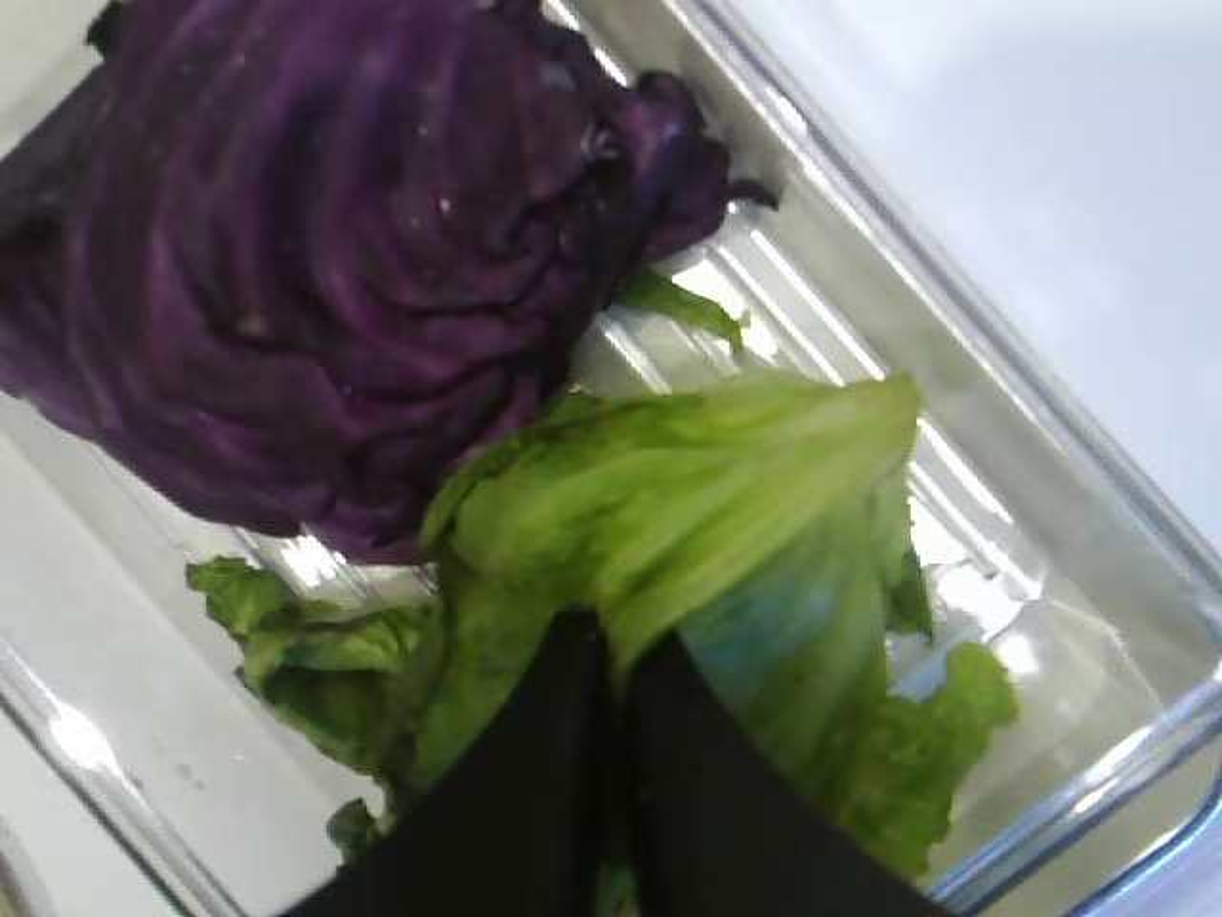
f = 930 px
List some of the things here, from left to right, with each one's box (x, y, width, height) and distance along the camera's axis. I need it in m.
1. clear plastic tray: [0, 0, 1222, 915]; 0.166 m
2. purple cabbage: [0, 0, 752, 562]; 0.131 m

